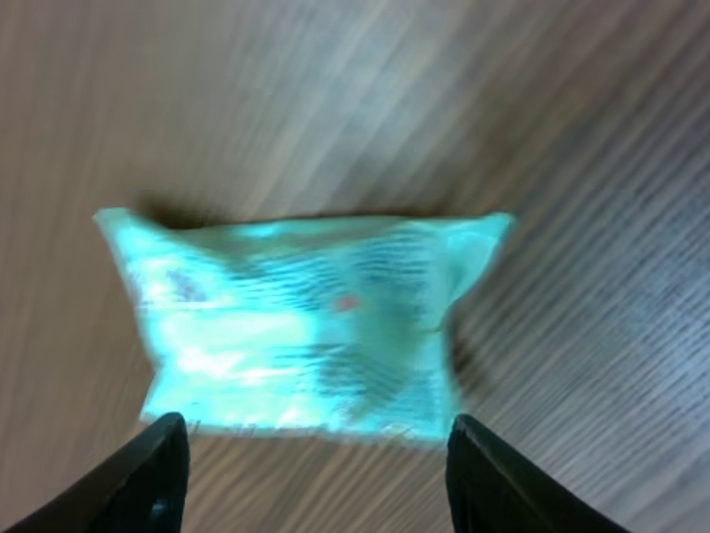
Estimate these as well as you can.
[request] Where along the depth axis is the point at [570, 54], counting from the camera? Answer in cm.
[reply] 13.1 cm
[request] how far is it the point at [329, 114] to the point at [539, 347]
Answer in cm.
[reply] 10.0 cm
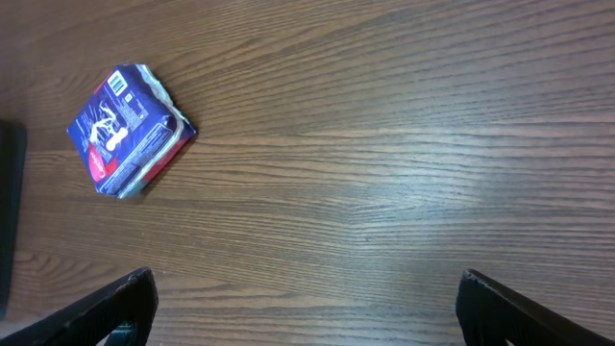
[request] Where along the depth axis is the point at [367, 192], counting from the camera? Answer in cm.
[reply] 29.8 cm
[request] how far is it the point at [454, 234] to the point at [401, 243]
Answer in cm.
[reply] 4.5 cm
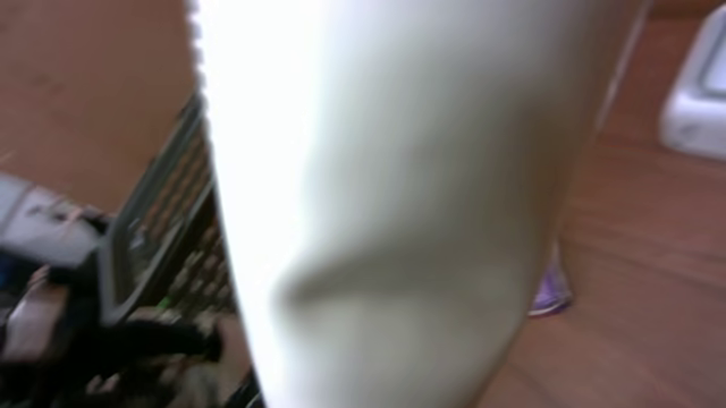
[request] Where along the depth axis is the point at [124, 247], counting from the camera? Answer in cm.
[reply] 64.2 cm
[request] how far is it the point at [192, 162] to the point at [630, 159]
Answer in cm.
[reply] 70.9 cm
